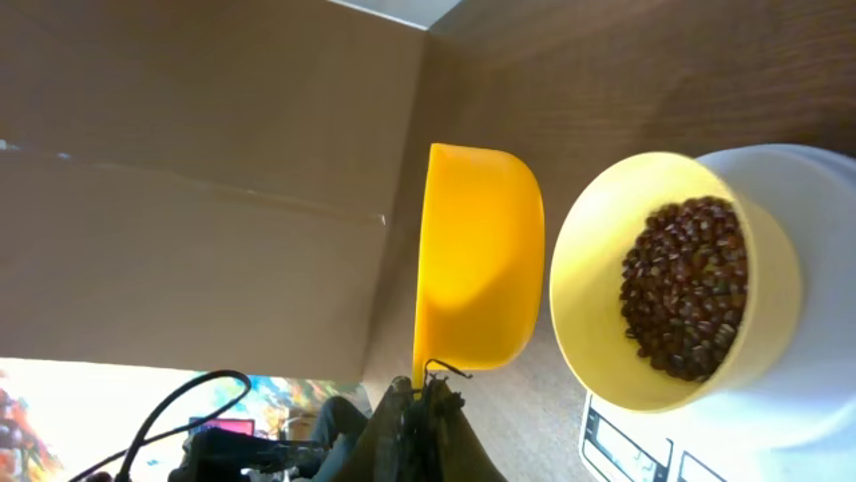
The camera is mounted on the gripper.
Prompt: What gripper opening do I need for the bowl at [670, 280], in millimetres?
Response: 115 millimetres

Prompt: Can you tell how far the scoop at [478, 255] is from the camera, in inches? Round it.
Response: 4 inches

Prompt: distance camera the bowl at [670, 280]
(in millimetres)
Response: 225 millimetres

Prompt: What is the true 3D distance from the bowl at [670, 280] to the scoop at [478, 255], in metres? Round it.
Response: 0.17 metres

